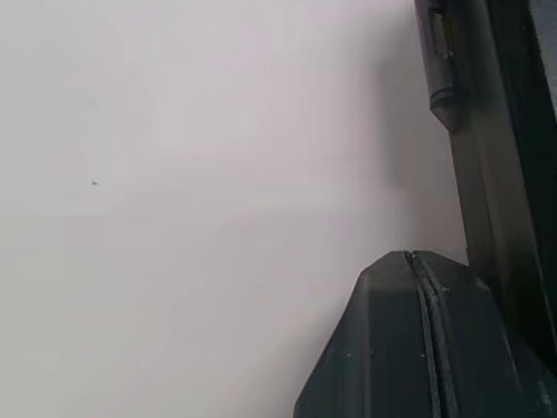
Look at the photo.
Q: Say how far the surface at [513, 257] is from the surface at [396, 311].
A: About 1.9 centimeters, straight-line.
Q: How far does the camera sit from the surface at [513, 257]?
A: It's roughly 7.7 centimeters from the lens.
Q: What's the depth of the surface at [312, 142] in this frame?
A: The depth is 11.2 centimeters.
